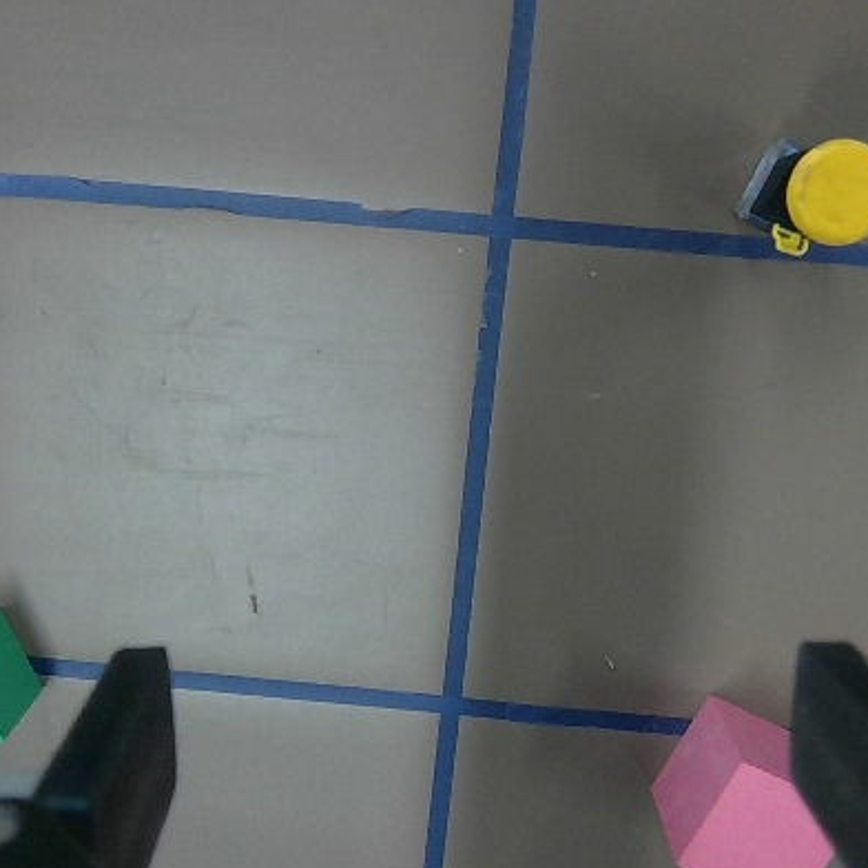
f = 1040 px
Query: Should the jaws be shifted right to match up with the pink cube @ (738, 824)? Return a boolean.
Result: True
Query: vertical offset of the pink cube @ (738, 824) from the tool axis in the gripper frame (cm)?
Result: Down 20.3 centimetres.
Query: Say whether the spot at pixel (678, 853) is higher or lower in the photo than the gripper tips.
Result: Lower.
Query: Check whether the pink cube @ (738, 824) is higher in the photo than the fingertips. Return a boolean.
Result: False.
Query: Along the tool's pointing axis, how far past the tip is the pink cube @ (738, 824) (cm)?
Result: 27.0 centimetres.
